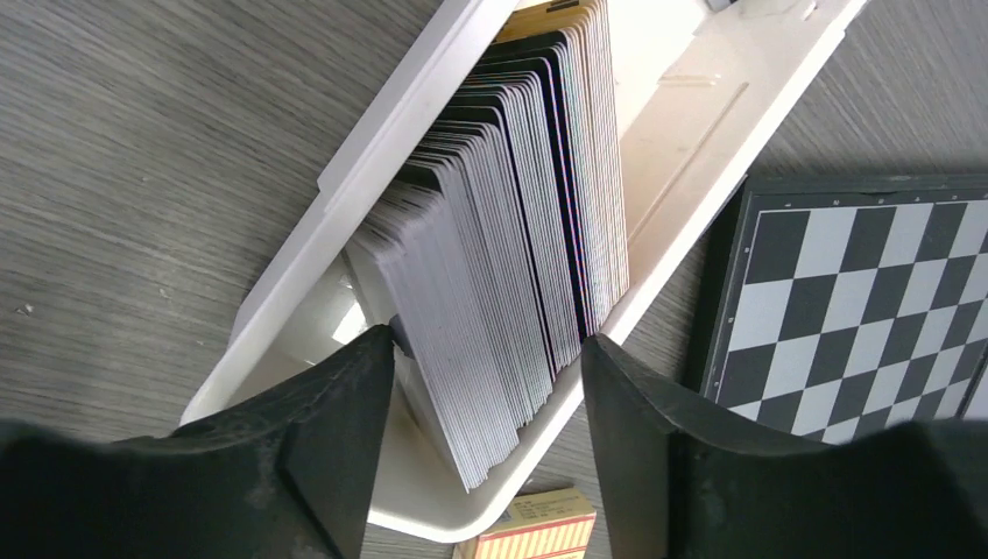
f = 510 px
- Relative to the gripper, how far over to the left or right is the chessboard at (841, 344)?
[A] 20.5 centimetres left
[B] 20.5 centimetres right
- [B] 20.5 centimetres right
- How far left/right must the TCP travel to sit in line with the white tray at (714, 70)?
[A] 8.3 centimetres right
[B] 8.3 centimetres left
- [A] 8.3 centimetres right
- How far is the white tray at (714, 70) in front of your fingers, counting only the direction they point?
[A] 9.6 centimetres
[B] 5.9 centimetres
[C] 15.6 centimetres
- [A] 9.6 centimetres
- In the direction the gripper is pointing, how far off is the chessboard at (841, 344)?
[A] 24.4 centimetres
[B] 16.5 centimetres
[C] 7.6 centimetres
[D] 11.2 centimetres
- [C] 7.6 centimetres
